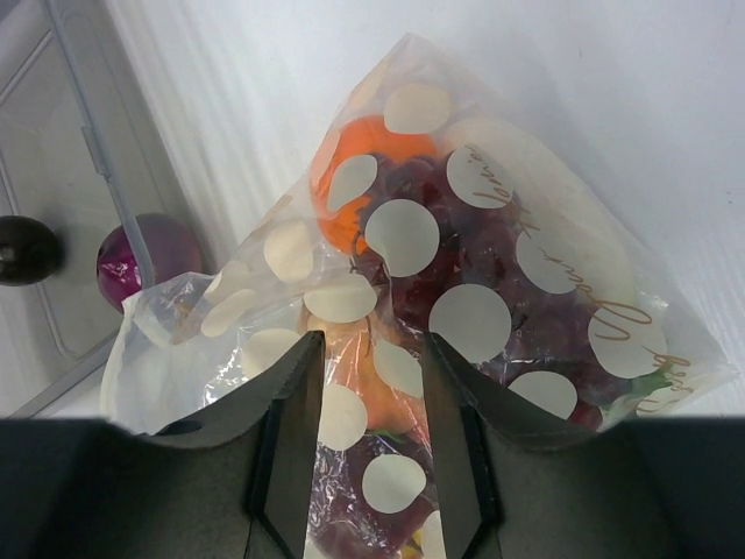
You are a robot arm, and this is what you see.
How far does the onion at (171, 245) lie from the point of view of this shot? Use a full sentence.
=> Looking through the camera, the onion at (171, 245) is about 32.5 cm away.
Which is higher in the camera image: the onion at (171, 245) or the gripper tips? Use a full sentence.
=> The onion at (171, 245) is higher in the camera image.
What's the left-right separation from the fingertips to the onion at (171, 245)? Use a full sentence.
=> The left/right gap between the gripper fingers and the onion at (171, 245) measures 14.5 cm left.
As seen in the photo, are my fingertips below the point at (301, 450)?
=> No.
